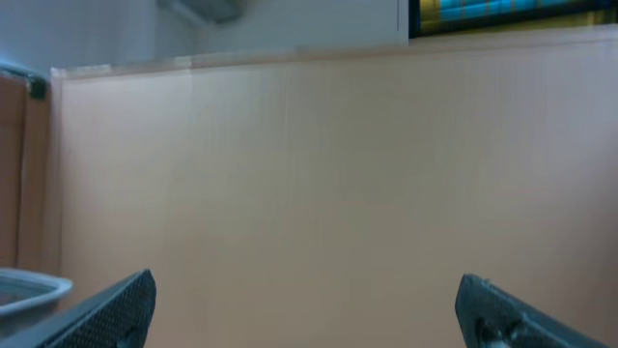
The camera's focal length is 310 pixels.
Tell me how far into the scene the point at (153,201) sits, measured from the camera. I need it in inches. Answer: Approx. 32.7 in.
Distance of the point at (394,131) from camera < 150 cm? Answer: Yes.
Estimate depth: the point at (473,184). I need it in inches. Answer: Approx. 23.6 in.
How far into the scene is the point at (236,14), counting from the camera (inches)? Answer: Approx. 104.1 in.
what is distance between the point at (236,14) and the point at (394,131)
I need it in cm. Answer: Approx. 248.9 cm.
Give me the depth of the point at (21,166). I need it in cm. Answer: Approx. 88.6 cm.
